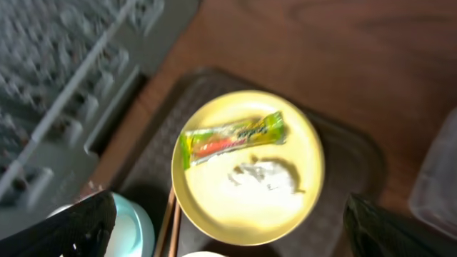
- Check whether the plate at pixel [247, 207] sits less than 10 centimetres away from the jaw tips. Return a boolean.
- False
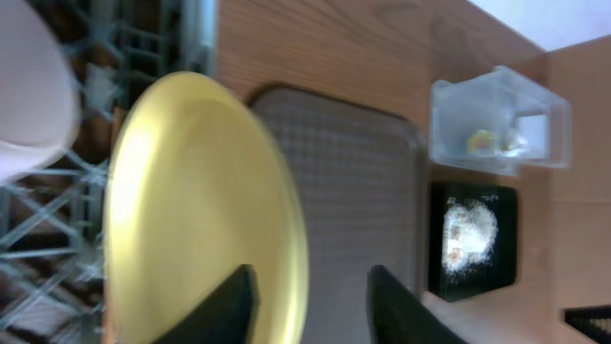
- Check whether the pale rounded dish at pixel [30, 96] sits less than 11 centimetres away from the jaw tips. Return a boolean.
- False
